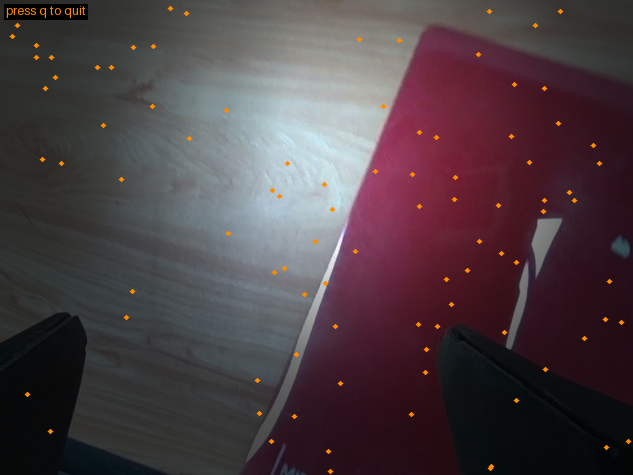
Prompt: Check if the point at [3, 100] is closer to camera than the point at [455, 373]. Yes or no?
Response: no

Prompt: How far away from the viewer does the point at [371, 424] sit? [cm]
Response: 29.3

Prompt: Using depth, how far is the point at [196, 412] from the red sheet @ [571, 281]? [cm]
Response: 19.7

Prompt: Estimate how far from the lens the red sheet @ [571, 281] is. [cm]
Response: 26.9

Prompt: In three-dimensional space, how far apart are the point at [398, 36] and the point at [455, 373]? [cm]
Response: 18.8

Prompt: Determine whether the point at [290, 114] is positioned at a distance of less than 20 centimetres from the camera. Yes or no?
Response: no

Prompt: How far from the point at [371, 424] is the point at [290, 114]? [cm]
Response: 15.4

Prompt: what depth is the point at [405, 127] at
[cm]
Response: 28.3

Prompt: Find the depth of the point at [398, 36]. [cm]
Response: 28.1

